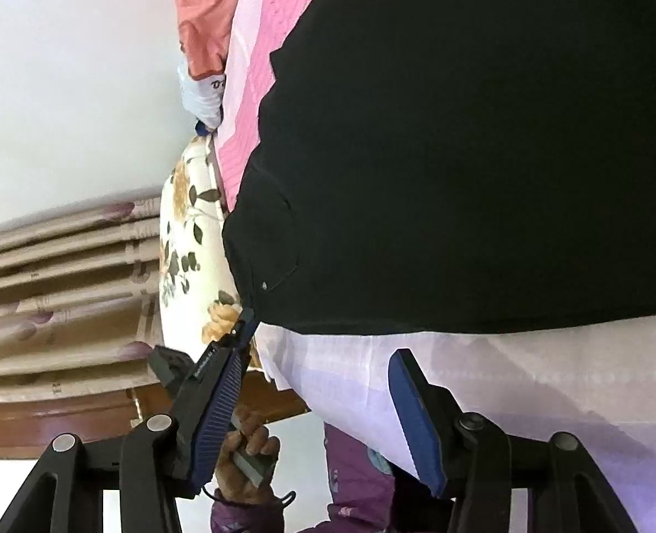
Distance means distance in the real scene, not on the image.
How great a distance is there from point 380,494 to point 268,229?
253mm

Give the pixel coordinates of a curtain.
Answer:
(11, 292)

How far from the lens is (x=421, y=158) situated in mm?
133

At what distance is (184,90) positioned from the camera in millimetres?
638

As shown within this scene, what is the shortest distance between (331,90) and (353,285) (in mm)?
116

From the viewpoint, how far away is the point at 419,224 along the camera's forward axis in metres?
0.143

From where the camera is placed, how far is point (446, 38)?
0.331ft

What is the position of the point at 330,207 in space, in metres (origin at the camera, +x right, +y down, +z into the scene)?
(0.002, -0.037, 0.209)

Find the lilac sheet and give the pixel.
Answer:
(563, 391)

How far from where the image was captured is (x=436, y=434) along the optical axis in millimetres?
75

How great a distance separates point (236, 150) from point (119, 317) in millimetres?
873

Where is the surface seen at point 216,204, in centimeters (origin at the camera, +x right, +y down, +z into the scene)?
(-25.9, -14.5, 75.0)

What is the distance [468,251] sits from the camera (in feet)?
0.390

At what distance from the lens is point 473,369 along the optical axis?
128 mm

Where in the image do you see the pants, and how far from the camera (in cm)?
(507, 115), 9.0 cm

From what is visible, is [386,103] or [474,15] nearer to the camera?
[474,15]

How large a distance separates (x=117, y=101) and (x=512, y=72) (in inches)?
36.78

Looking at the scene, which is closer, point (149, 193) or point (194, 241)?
point (194, 241)

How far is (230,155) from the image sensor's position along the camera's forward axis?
1.905 ft

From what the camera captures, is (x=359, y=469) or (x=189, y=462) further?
(x=359, y=469)
